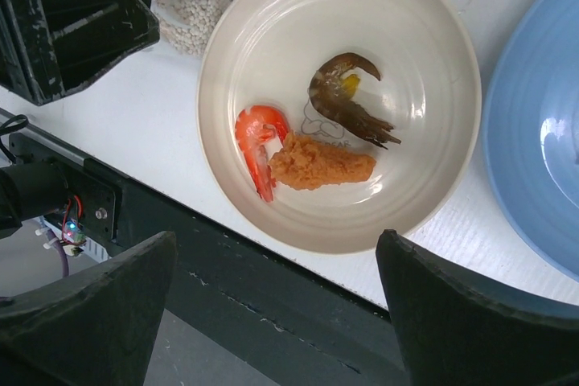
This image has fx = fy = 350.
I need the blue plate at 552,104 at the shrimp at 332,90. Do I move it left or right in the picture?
left
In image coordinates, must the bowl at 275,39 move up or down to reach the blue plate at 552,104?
down
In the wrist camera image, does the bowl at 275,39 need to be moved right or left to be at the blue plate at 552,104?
right
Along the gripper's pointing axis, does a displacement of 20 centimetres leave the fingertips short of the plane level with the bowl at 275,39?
nope
